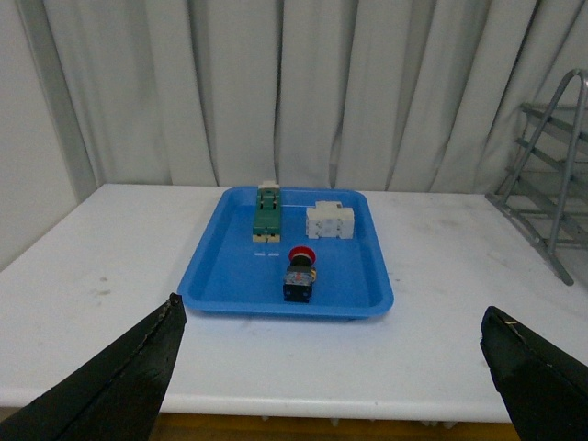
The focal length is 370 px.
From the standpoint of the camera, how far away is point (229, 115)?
66.4 centimetres

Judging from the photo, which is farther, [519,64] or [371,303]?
[519,64]

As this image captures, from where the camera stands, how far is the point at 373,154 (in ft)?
2.325

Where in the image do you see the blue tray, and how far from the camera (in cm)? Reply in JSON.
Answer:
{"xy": [203, 280], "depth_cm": 49.6}

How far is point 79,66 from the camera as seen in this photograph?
627 millimetres

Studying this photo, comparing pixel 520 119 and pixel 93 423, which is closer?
pixel 93 423

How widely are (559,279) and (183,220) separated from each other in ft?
1.986

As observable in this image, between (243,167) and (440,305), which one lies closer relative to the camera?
(440,305)

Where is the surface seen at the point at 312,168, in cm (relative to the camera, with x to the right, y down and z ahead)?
(3.8, -11.3, 72.6)

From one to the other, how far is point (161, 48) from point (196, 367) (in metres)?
0.508

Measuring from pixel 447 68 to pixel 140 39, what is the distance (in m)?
0.519

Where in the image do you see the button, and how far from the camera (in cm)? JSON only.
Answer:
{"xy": [300, 273], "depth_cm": 48.2}

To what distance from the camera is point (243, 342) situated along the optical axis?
427mm

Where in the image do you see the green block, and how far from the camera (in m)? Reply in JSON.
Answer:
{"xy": [265, 214], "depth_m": 0.613}

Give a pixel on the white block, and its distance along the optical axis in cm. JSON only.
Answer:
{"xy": [330, 221], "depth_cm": 59.8}

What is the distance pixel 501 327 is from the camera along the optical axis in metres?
0.091

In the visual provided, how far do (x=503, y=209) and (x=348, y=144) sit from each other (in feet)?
1.053

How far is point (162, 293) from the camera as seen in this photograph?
1.623 feet

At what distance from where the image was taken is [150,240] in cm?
60.0

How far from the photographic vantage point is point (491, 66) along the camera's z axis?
23.95 inches

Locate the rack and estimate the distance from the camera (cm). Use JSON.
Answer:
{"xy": [535, 138], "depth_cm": 61.9}

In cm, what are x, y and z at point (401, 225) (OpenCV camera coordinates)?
(19.3, -0.1, 65.3)
